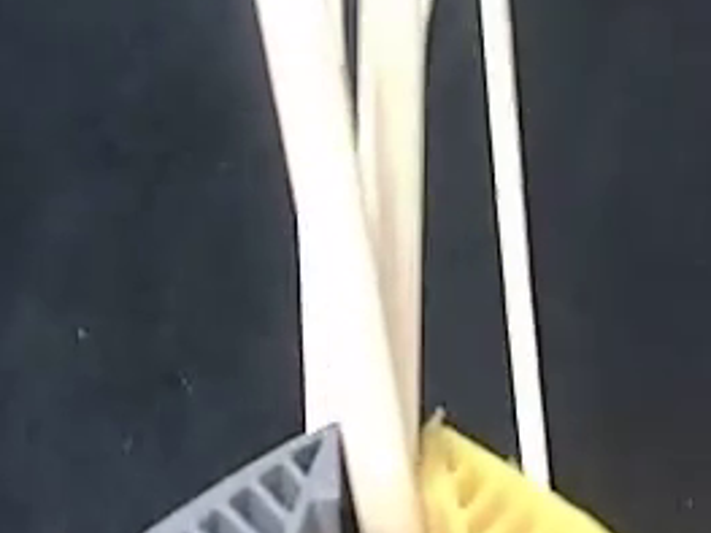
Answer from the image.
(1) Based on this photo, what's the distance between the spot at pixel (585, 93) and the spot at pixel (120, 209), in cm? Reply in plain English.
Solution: A straight line from the spot at pixel (585, 93) to the spot at pixel (120, 209) would be 11.1 cm long.
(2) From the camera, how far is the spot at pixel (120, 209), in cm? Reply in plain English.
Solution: From the lens, the spot at pixel (120, 209) is about 29.0 cm away.
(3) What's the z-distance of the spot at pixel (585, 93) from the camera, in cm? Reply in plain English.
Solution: The spot at pixel (585, 93) has a depth from the camera of 28.1 cm.
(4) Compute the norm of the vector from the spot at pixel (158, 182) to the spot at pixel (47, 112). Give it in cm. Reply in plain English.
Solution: The estimated distance from the spot at pixel (47, 112) to the spot at pixel (158, 182) is 3.1 cm.
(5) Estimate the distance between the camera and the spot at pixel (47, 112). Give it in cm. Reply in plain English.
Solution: The distance from the camera to the spot at pixel (47, 112) comes out to 29.2 cm.
